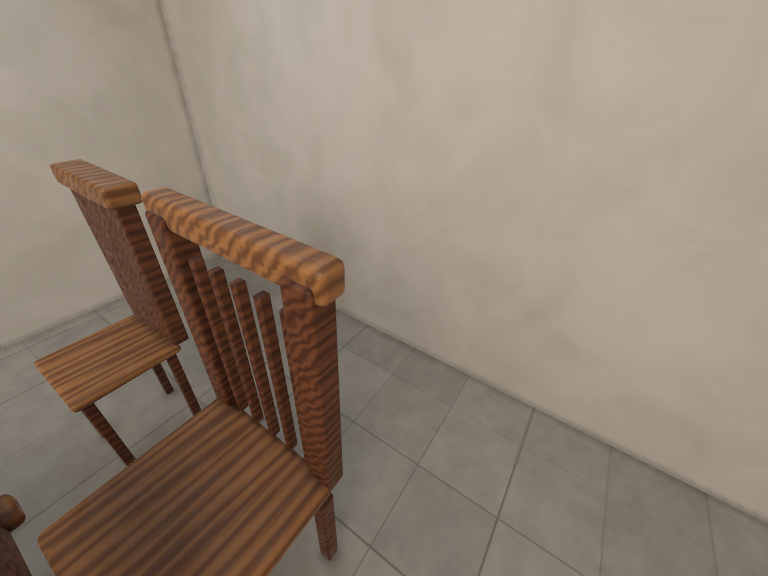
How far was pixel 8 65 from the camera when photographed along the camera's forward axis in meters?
1.61

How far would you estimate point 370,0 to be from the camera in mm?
1325

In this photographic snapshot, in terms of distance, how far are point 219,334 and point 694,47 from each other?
1.56 m

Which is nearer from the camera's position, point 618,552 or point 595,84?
point 595,84

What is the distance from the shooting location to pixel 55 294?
6.818 ft

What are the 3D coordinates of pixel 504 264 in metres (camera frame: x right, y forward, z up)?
(0.562, 1.526, 0.110)

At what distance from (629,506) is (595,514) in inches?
6.81

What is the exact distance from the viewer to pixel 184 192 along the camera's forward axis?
8.241 feet

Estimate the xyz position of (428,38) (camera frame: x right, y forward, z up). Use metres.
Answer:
(0.173, 1.272, 0.970)

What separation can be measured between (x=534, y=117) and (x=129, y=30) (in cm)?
235.3

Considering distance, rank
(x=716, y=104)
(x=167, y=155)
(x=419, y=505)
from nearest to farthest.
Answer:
(x=716, y=104) → (x=419, y=505) → (x=167, y=155)

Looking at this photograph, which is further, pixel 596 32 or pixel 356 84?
pixel 356 84

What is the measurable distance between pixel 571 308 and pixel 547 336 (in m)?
0.20

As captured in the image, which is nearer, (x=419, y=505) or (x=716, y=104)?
(x=716, y=104)

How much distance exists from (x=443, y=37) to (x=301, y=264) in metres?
1.20

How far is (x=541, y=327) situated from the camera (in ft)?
5.14

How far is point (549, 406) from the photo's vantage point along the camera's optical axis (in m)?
1.75

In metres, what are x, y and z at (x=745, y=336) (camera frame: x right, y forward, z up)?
(1.268, 1.147, -0.170)

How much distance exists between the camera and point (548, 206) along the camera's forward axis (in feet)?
4.29

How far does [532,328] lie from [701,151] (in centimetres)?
89.2

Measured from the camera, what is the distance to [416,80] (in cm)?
136.8

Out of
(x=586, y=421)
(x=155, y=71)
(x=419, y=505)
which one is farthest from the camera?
(x=155, y=71)

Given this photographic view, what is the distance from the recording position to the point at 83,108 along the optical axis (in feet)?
6.18
